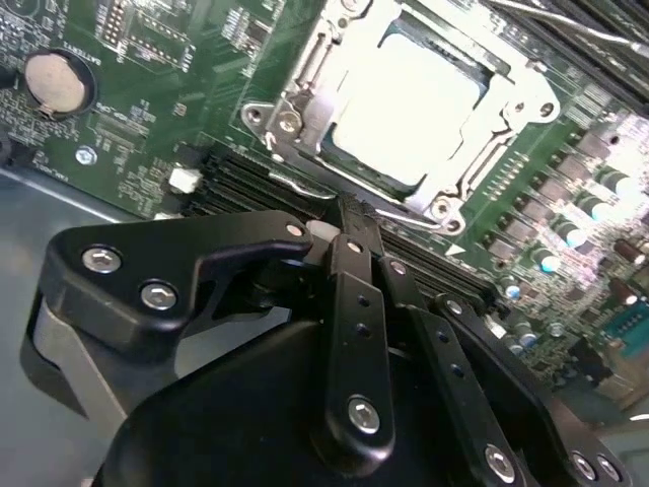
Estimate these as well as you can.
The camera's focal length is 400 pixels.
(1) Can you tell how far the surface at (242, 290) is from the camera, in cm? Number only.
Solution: 10.5
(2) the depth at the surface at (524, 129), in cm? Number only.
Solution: 15.3
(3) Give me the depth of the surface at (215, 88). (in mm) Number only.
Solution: 146
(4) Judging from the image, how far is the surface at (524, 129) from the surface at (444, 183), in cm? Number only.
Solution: 3.6
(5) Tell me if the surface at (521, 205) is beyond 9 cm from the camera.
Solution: Yes
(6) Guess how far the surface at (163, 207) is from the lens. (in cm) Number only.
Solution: 15.0
